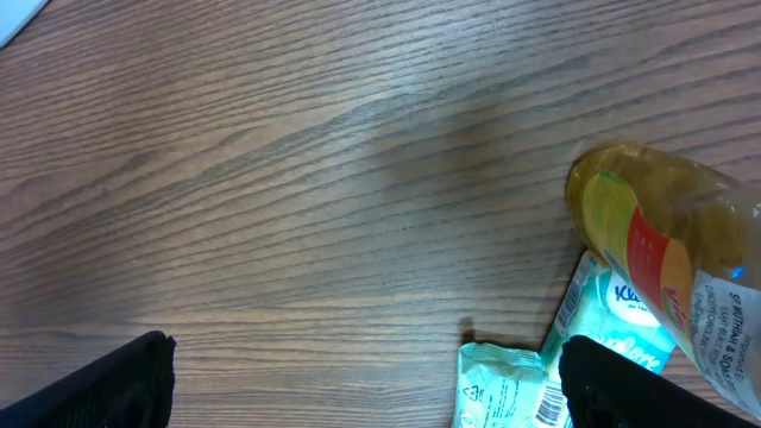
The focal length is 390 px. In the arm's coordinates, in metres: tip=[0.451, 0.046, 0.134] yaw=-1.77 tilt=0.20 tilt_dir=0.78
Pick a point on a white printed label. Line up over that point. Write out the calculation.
White printed label: pixel (725, 320)
Where the gripper would land: (418, 200)
Offset right in the picture ≈ 0.080 m
Offset up in the picture ≈ 0.012 m (as if seen from straight overhead; perspective puts the point's pixel below the landing spot)
Picture right, in the arm's axes = (cos(yaw), sin(yaw)) = (cos(-1.77), sin(-1.77)) = (-0.198, -0.980)
Picture up, in the arm's axes = (-sin(yaw), cos(yaw)) = (0.980, -0.198)
Move = offset right × picture right + offset up × picture up = 0.080 × (-0.198, -0.980) + 0.012 × (0.980, -0.198) = (-0.004, -0.081) m
Goal = tip + move = (0.451, 0.046) + (-0.004, -0.081) = (0.447, -0.035) m
Length of the move = √((-0.004)² + (-0.081)²) = 0.081 m
Lined up already (within 0.02 m)? 0.081 ≥ 0.02, so no
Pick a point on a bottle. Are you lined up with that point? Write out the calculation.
Bottle: pixel (664, 213)
Where the gripper would land: (418, 200)
Offset right in the picture ≈ 0.081 m
Offset up in the picture ≈ 0.027 m (as if seen from straight overhead; perspective puts the point's pixel below the landing spot)
Picture right, in the arm's axes = (cos(yaw), sin(yaw)) = (cos(-1.77), sin(-1.77)) = (-0.198, -0.980)
Picture up, in the arm's axes = (-sin(yaw), cos(yaw)) = (0.980, -0.198)
Move = offset right × picture right + offset up × picture up = 0.081 × (-0.198, -0.980) + 0.027 × (0.980, -0.198) = (0.010, -0.085) m
Goal = tip + move = (0.451, 0.046) + (0.010, -0.085) = (0.461, -0.039) m
Length of the move = √(0.010² + (-0.085)²) = 0.086 m
Lined up (within 0.02 m)? 0.086 ≥ 0.02, so no
